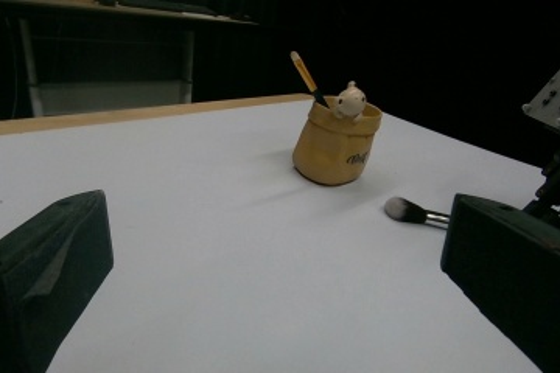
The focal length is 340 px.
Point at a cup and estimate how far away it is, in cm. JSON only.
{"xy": [335, 142], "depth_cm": 33.5}
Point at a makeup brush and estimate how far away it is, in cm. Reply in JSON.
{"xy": [403, 210], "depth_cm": 31.6}
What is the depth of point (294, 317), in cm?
20.7
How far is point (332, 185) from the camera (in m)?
0.36
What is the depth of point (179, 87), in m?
1.84
